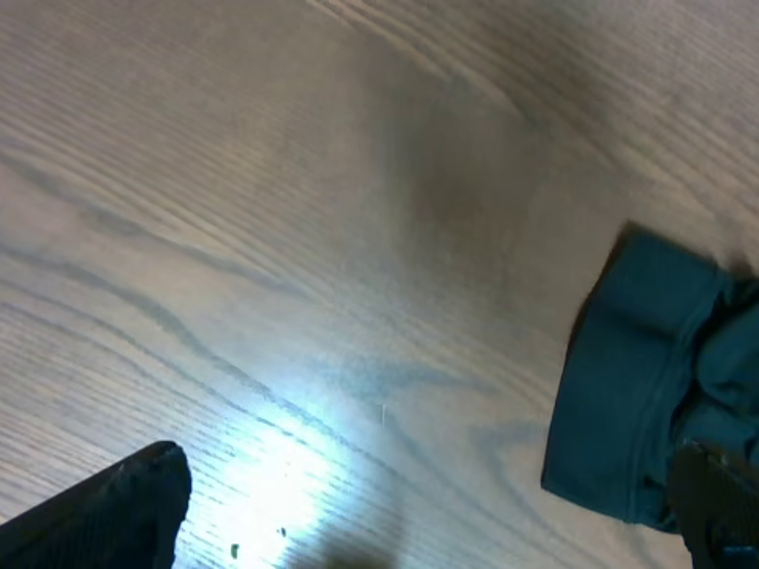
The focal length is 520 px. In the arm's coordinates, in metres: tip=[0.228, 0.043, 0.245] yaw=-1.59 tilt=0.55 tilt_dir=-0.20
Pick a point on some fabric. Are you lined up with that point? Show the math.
Fabric: at (713, 361)
Going straight down, the gripper lands at: (386, 364)
Error right in the picture ~ 0.234 m
Error up in the picture ~ 0.003 m
Picture right, in the arm's axes = (cos(yaw), sin(yaw)) = (cos(-1.59), sin(-1.59)) = (-0.019, -1.000)
Picture up, in the arm's axes = (-sin(yaw), cos(yaw)) = (1.000, -0.019)
Move = error right * picture right + error up * picture up = 0.234 * (-0.019, -1.000) + 0.003 * (1.000, -0.019) = (-0.001, -0.234) m
Goal = tip + move = (0.228, 0.043) + (-0.001, -0.234) = (0.227, -0.191) m
Length of the move = sqrt((-0.001)**2 + (-0.234)**2) = 0.234 m
Lined up (within 0.02 m)? 0.234 >= 0.02, so no
